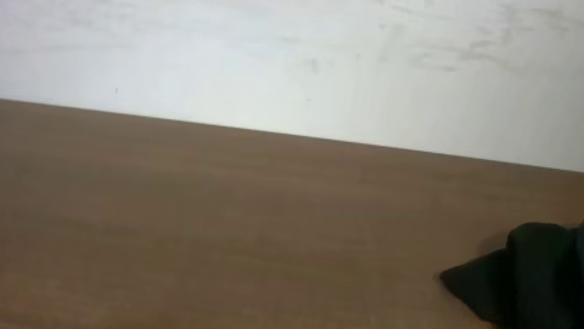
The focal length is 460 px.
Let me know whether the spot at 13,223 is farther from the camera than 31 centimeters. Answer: Yep
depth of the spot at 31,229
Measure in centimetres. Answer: Roughly 41.5 centimeters
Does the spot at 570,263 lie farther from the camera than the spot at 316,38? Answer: Nope
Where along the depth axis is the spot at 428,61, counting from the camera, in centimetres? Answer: Roughly 56.1 centimeters
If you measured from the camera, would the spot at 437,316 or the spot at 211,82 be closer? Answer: The spot at 437,316
